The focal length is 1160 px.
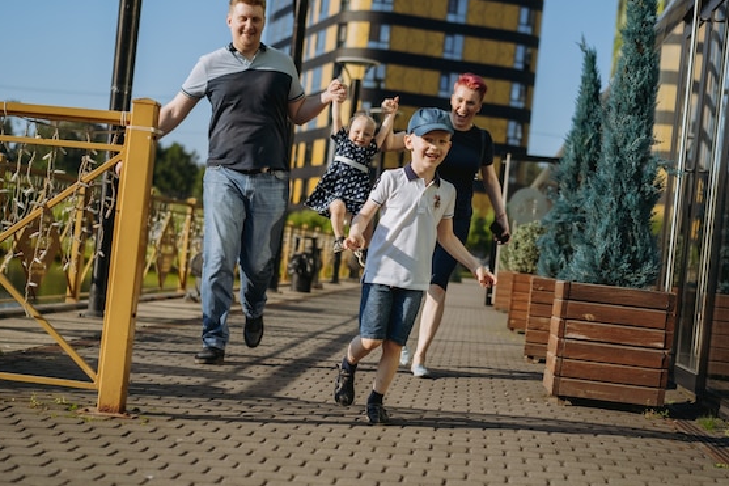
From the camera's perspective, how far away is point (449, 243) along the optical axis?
6337mm

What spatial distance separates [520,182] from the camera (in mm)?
27460

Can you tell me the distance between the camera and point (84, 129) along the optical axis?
6122 millimetres

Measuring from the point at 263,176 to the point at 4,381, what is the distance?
204 cm

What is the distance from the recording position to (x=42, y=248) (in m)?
9.20

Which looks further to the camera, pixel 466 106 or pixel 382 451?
pixel 466 106

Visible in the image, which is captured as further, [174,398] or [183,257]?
[183,257]

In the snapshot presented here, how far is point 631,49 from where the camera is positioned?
8.46m

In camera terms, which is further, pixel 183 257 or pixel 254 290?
pixel 183 257

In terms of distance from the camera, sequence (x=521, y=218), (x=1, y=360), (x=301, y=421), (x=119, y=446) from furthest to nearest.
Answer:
(x=521, y=218)
(x=1, y=360)
(x=301, y=421)
(x=119, y=446)

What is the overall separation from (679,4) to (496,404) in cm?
505

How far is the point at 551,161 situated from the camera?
19620mm

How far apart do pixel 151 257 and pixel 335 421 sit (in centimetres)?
945

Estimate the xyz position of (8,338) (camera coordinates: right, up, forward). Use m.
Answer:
(-2.53, -0.68, 8.27)

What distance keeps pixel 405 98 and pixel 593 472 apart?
7527cm

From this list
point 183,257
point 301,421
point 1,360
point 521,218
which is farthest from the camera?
point 521,218

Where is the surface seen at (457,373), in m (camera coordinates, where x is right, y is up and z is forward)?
(0.74, -1.04, 9.18)

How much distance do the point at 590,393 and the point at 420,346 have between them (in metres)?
1.47

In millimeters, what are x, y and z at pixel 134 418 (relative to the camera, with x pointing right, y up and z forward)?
(-1086, -827, 5477)

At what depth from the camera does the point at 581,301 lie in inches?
308

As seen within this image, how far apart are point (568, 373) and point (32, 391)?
353 centimetres

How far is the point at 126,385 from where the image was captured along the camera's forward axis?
18.0 ft

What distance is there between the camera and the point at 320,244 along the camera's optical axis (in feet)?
113
